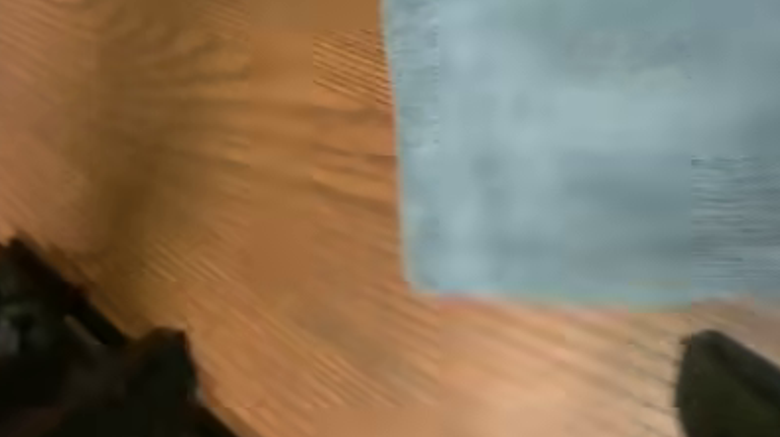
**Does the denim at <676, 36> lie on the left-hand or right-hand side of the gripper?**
right

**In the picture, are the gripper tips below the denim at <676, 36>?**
yes

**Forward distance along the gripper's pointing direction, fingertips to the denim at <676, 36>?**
0.139 metres

